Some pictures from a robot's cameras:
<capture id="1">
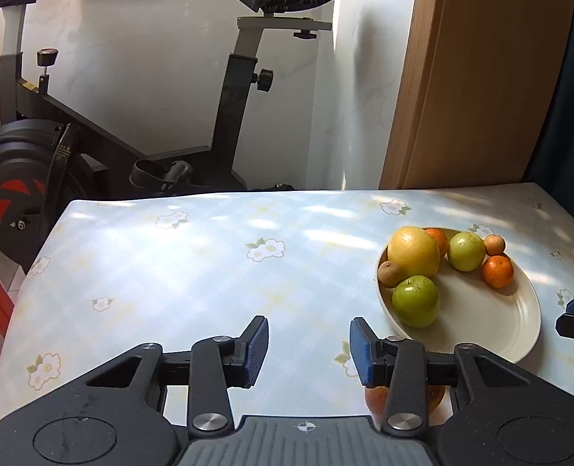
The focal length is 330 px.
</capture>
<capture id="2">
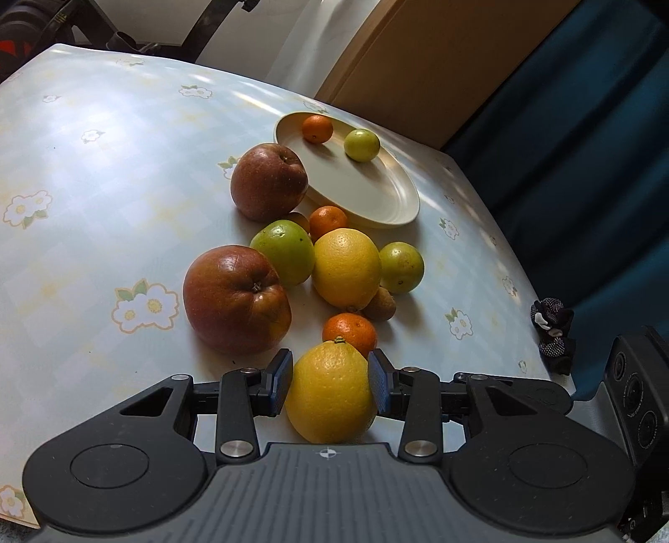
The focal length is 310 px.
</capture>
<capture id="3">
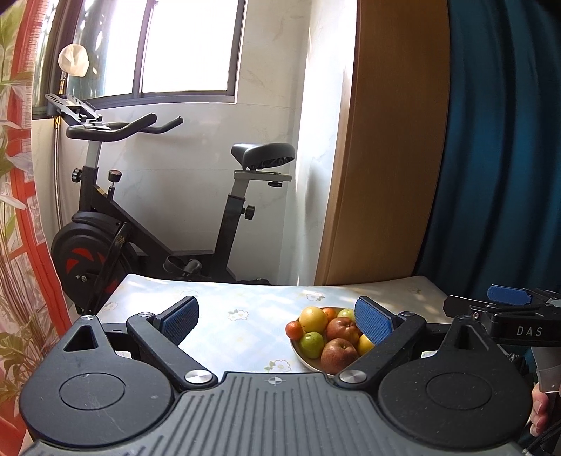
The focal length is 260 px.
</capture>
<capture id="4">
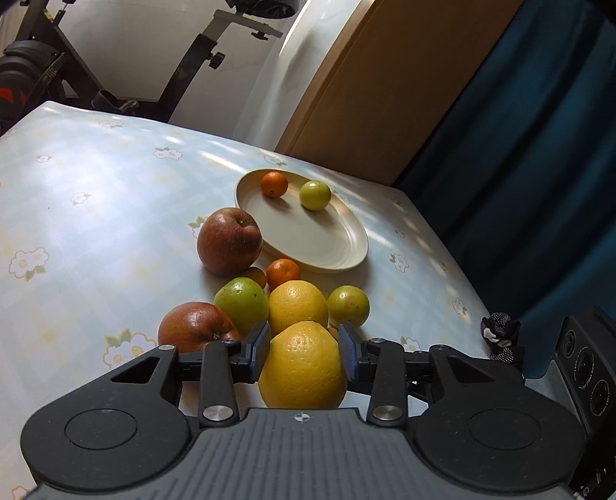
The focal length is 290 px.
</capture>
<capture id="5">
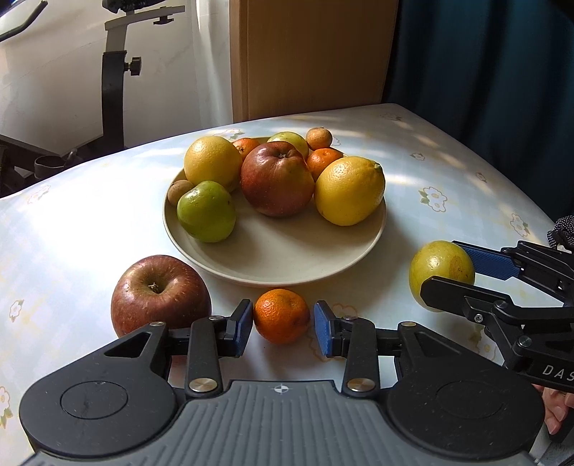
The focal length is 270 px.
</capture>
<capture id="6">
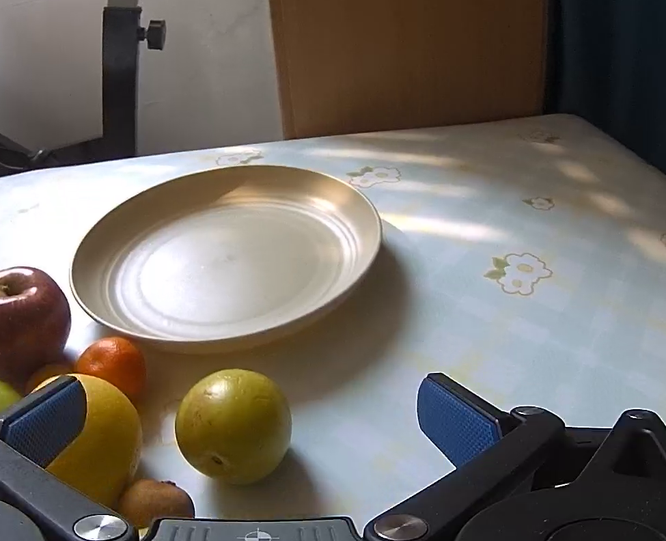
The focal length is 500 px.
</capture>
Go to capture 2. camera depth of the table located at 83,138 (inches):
8.1
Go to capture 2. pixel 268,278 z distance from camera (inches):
6.7
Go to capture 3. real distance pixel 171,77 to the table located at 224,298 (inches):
44.3
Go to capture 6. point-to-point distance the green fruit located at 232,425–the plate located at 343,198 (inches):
7.5
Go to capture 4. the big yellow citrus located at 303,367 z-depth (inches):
5.5
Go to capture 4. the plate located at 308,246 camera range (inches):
14.9
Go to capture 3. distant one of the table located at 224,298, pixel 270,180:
pixel 270,180
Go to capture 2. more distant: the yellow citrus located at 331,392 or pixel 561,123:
pixel 561,123
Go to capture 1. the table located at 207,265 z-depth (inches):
14.3
